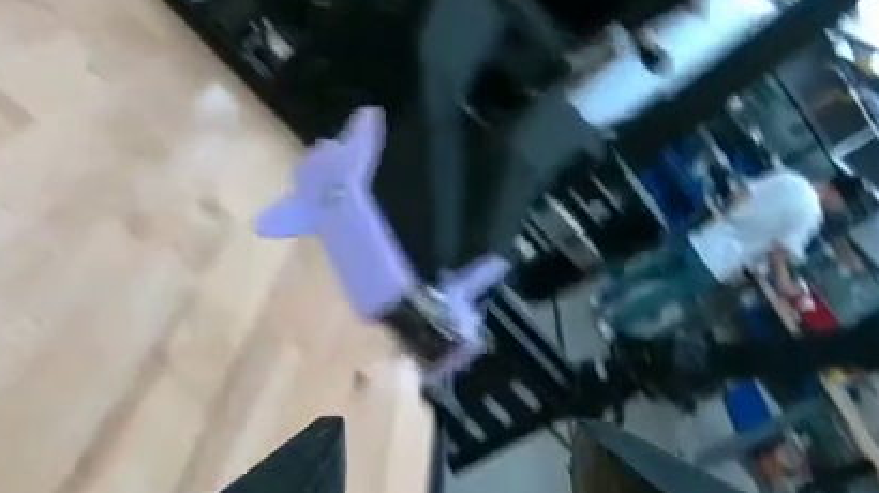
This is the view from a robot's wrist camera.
Determine the left-right offset of the purple stapler remover from the fingertips.
a: right by 21mm b: left by 21mm
b
Up or down from the gripper's aim in the wrist cam: how far to the purple stapler remover?
a: up by 31mm b: down by 31mm
a
Ignoring left-right and up-down, how far ahead of the fingers along the gripper's pointing direction is the purple stapler remover?
a: 26mm b: 42mm
a
